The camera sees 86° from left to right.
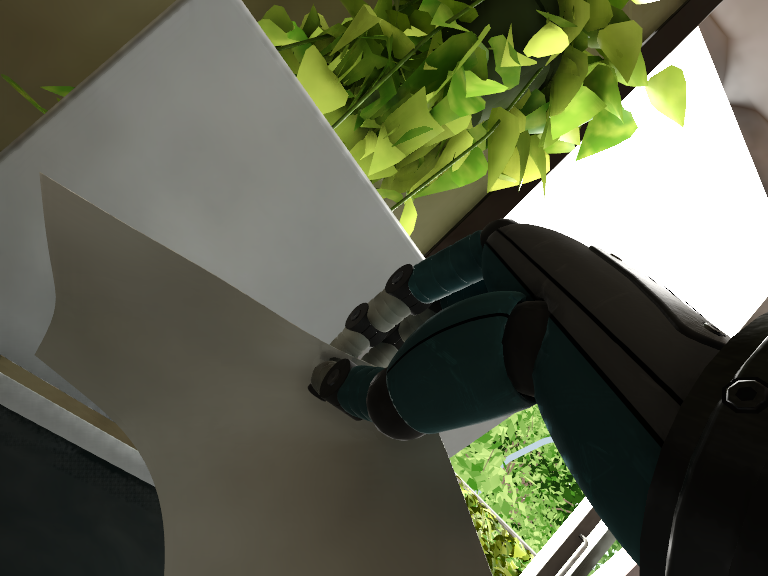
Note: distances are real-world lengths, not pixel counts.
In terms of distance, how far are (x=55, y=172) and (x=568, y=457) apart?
0.31 meters

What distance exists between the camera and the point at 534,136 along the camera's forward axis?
556 mm

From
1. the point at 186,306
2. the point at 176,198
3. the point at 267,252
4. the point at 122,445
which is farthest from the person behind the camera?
the point at 122,445

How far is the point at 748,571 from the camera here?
32 millimetres

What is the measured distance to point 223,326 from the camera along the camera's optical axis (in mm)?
157

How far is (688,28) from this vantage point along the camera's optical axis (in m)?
0.78

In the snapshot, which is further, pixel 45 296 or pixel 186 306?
pixel 45 296

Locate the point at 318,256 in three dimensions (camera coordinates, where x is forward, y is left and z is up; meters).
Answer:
(0.310, 0.050, 0.024)

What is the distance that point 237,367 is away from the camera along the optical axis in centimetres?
17.6

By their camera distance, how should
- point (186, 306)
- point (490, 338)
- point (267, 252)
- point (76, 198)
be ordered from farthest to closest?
point (267, 252) > point (186, 306) > point (76, 198) > point (490, 338)

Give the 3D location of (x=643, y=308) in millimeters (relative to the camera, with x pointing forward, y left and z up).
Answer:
(65, -41, -3)

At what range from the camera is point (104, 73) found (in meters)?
0.23

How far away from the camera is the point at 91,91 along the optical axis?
23.5 cm

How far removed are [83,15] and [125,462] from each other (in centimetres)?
51.5

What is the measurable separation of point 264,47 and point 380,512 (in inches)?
10.01

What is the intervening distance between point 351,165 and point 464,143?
22.7cm

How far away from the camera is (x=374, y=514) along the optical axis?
0.14 m

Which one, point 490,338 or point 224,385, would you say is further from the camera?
point 224,385

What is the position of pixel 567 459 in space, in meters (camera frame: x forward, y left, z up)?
(0.063, -0.028, -0.027)

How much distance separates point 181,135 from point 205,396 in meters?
0.16

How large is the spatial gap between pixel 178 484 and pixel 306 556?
8.9cm

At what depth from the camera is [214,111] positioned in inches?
9.97

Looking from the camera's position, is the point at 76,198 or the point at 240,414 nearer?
the point at 76,198
